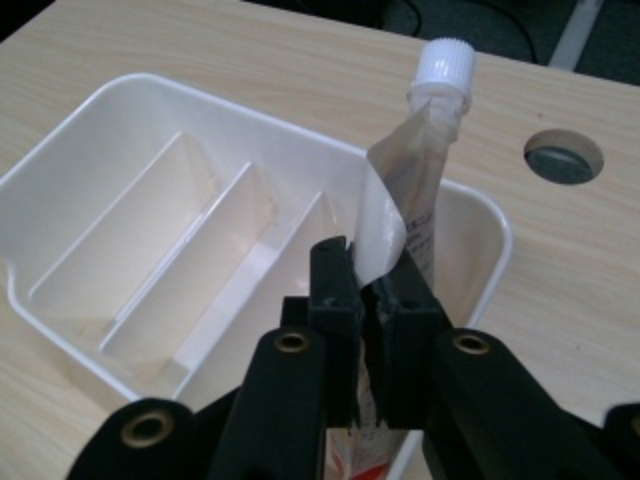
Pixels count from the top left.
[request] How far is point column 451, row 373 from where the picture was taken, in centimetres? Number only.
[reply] 6.4
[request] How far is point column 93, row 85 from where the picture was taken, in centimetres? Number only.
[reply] 39.9
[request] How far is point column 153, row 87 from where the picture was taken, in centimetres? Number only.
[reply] 24.7
